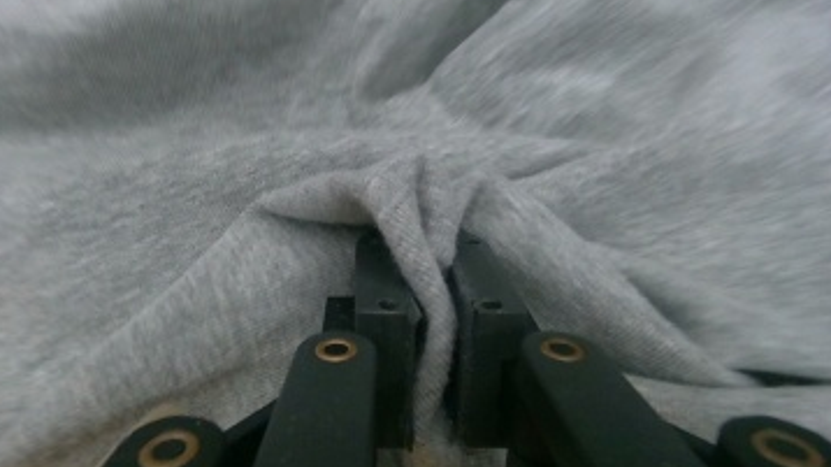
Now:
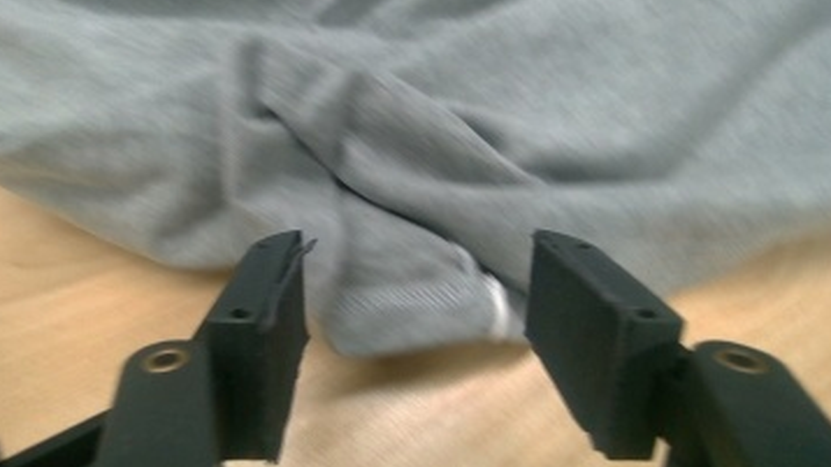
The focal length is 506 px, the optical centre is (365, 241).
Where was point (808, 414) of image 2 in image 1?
on the gripper
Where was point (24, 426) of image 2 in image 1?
out of view
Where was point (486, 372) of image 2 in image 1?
out of view
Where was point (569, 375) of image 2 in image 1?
on the gripper
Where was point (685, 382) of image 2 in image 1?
on the gripper
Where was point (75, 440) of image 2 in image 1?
on the gripper
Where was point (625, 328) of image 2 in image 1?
on the gripper
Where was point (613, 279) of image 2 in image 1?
on the gripper
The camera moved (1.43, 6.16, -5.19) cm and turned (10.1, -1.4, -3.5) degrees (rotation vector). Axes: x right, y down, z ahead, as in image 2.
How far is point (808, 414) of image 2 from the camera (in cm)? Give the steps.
In image 1: it moves with the camera, so can't triangulate
Estimated depth ≈ 5.8 cm
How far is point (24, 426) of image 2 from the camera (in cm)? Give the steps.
In image 1: out of view, so can't triangulate
Estimated depth ≈ 13.3 cm
